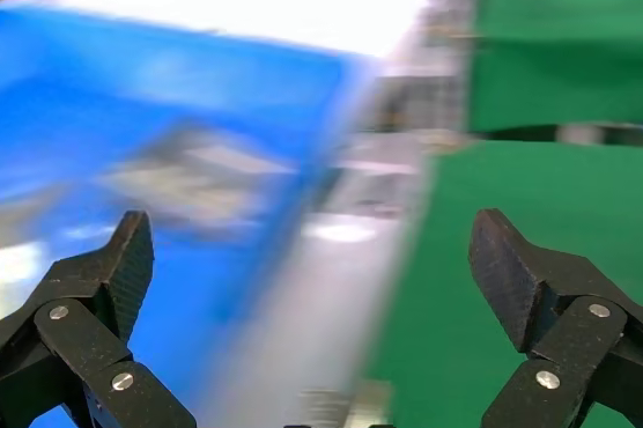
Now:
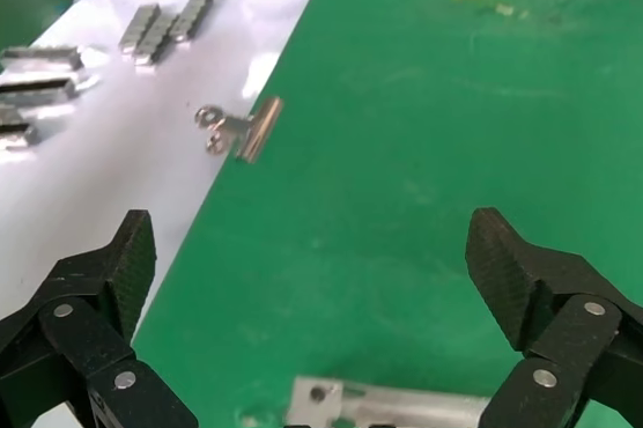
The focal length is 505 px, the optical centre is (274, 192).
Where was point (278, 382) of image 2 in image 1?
out of view
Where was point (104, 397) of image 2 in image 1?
on the gripper
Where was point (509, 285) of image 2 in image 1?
on the gripper
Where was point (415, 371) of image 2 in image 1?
out of view
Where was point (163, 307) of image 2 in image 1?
out of view
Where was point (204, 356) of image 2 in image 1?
out of view
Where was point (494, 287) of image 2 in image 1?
on the gripper
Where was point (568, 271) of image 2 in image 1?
on the gripper
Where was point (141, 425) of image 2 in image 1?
on the gripper
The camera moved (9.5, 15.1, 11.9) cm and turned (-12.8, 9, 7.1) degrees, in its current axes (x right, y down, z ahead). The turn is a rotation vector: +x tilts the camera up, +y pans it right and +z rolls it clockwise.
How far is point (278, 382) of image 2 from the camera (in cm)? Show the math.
Match in image 1: out of view, so can't triangulate
Depth ≈ 27.3 cm
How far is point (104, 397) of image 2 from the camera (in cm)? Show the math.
Match in image 1: it moves with the camera, so can't triangulate
Depth ≈ 8.5 cm
